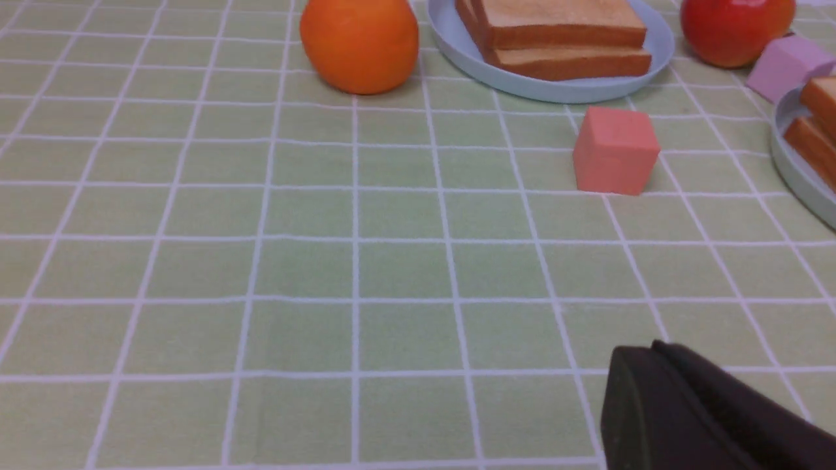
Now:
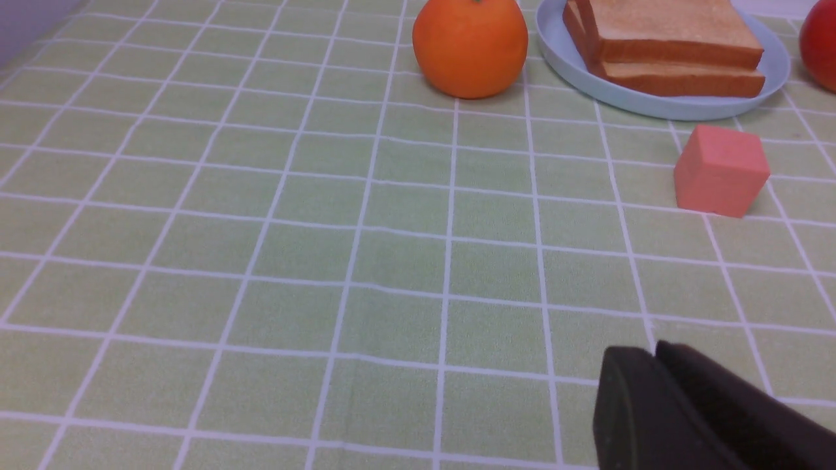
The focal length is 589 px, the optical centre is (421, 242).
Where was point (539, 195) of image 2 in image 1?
[444, 188]
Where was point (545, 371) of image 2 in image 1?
[460, 366]
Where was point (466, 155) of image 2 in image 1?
[367, 153]
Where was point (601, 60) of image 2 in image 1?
[494, 48]
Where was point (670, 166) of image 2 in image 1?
[568, 149]
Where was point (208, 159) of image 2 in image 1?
[89, 177]
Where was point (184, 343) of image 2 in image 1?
[71, 381]
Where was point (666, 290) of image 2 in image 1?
[572, 271]
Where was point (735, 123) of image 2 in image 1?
[628, 102]
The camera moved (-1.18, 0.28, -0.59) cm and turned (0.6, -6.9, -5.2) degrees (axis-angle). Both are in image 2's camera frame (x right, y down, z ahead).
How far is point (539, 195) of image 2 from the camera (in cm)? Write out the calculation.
Same point in image 1: (444, 188)
Lens distortion: small
With the camera's turn undone = (444, 188) rotated by (-0.6, 6.9, 5.2) degrees = (520, 199)
Disparity in x = 520 - 539 = -19 px
Pixels from centre = 520 - 421 = 99 px
Depth = (focal length × move right - pixels from centre × move ahead) / disparity = (589 × (-1.18) - 99 × (-0.59)) / (-19) = (-695.02 - (-58.41)) / (-19) = -636.61 / (-19) = 33.5 cm
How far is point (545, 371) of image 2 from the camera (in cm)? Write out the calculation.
Same point in image 1: (460, 366)
Lens distortion: small
With the camera's turn undone = (460, 366) rotated by (-0.6, 6.9, 5.2) degrees = (520, 381)
Disparity in x = 520 - 545 = -25 px
Pixels from centre = 520 - 421 = 99 px
Depth = (focal length × move right - pixels from centre × move ahead) / disparity = (589 × (-1.18) - 99 × (-0.59)) / (-25) = (-695.02 - (-58.41)) / (-25) = -636.61 / (-25) = 25.5 cm
